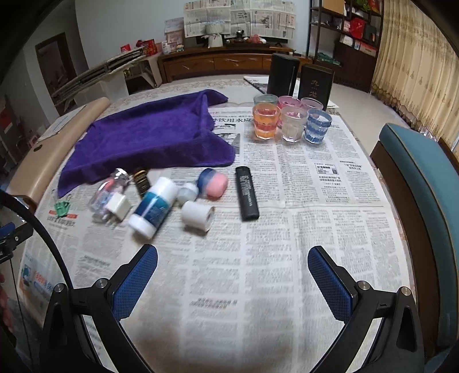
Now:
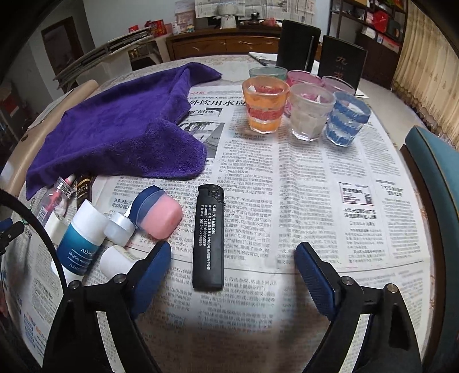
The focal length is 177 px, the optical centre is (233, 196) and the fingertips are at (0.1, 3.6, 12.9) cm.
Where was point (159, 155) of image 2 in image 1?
[206, 151]
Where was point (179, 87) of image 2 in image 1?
[206, 108]
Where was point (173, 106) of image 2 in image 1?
[207, 122]
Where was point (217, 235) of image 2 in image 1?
[252, 190]
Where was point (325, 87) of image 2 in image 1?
[302, 107]
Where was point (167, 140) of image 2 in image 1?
[212, 143]
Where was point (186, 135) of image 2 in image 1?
[222, 140]
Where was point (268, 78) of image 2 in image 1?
[267, 104]
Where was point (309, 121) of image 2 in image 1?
[293, 129]
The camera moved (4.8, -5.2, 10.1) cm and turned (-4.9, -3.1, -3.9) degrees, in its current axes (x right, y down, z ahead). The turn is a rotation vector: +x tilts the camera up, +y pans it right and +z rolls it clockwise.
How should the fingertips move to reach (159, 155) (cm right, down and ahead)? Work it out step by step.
In image 1: (206, 151)
Lens distortion: too large to triangulate
Estimated depth: about 15.1 cm
Right of the camera: about -6.8 cm
Down from the camera: about -3.8 cm
From the fingertips = (right, down, depth) - fingertips = (-6.8, -3.8, 15.1) - (0.1, 3.6, 12.9) = (-6.9, -7.4, 2.2) cm
Between the fingers? no
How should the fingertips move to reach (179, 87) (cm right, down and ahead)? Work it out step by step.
In image 1: (206, 108)
Lens distortion: too large to triangulate
Estimated depth: about 19.6 cm
Right of the camera: about -7.2 cm
Down from the camera: about -14.6 cm
From the fingertips = (right, down, depth) - fingertips = (-7.2, -14.6, 19.6) - (0.1, 3.6, 12.9) = (-7.3, -18.2, 6.7) cm
Between the fingers? no
